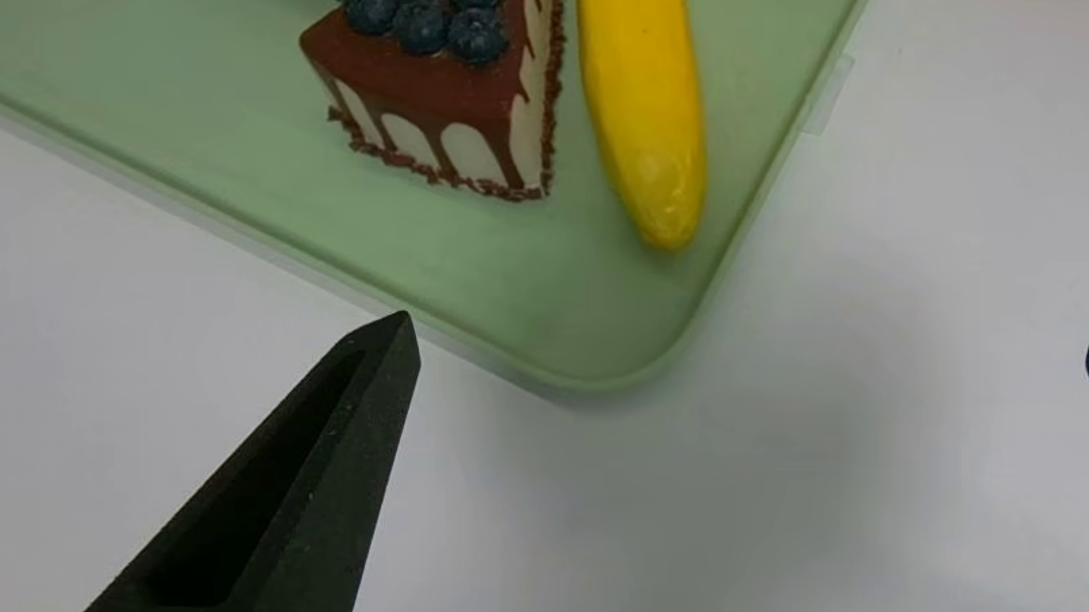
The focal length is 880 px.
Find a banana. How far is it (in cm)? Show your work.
Position in the image: (634, 29)
Endpoints: (583, 70), (695, 65)
Span in the image = sqrt((695 - 583)^2 + (70 - 65)^2) = 112 px
True span ≈ 3.2 cm
Depth = focal length * true span / span in the image = 880 * 3.2 / 112 = 25.1 cm
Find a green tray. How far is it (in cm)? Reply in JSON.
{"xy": [106, 2], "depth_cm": 30.7}
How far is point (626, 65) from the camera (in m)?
0.246
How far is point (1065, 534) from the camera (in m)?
0.243
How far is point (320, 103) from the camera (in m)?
0.290
